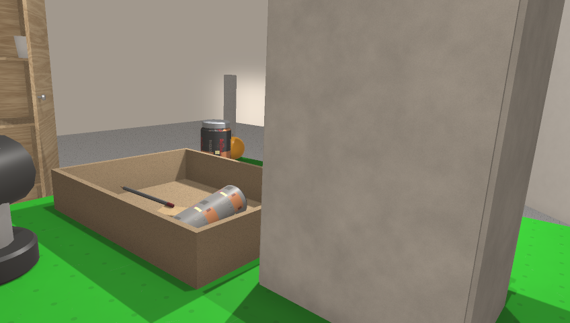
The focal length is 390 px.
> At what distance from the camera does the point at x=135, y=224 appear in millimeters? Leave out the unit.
547
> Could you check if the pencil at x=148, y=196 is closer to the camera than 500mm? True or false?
False.
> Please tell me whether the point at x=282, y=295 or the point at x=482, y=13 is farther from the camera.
point at x=282, y=295
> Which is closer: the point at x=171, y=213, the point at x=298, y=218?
point at x=298, y=218
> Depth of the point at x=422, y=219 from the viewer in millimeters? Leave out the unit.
343
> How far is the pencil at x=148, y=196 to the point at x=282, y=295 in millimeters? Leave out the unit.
352
